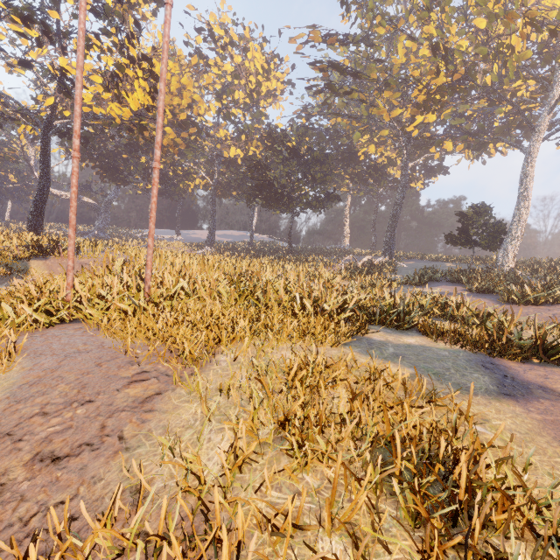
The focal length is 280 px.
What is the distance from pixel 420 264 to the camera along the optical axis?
35.2 metres

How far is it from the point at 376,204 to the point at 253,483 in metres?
53.7

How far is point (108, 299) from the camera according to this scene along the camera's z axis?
7.72m

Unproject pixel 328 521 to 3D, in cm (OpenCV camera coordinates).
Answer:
(36, 178, 206)

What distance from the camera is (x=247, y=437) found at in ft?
10.2

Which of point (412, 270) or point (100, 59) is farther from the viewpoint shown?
point (412, 270)

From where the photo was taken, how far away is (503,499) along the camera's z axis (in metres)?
2.11

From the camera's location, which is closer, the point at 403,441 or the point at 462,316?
the point at 403,441

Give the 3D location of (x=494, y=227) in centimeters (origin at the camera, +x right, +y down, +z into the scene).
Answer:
(1904, -461, 2481)

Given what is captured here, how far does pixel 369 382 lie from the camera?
14.0ft

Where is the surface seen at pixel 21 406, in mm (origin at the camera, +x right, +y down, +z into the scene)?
(-3380, 1653, 3660)

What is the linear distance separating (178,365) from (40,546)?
8.35 ft

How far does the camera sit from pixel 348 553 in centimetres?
200

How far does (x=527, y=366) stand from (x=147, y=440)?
784cm

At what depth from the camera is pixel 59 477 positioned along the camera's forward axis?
281 cm

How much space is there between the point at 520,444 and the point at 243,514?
328 centimetres

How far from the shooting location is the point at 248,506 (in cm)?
235

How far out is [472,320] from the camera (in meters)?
10.0

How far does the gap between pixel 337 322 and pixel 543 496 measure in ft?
18.0

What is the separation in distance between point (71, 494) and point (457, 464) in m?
3.73

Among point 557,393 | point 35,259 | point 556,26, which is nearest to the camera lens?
point 557,393

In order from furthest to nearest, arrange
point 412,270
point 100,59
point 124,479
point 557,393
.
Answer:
point 412,270
point 100,59
point 557,393
point 124,479

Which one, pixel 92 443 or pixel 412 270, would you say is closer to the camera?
pixel 92 443
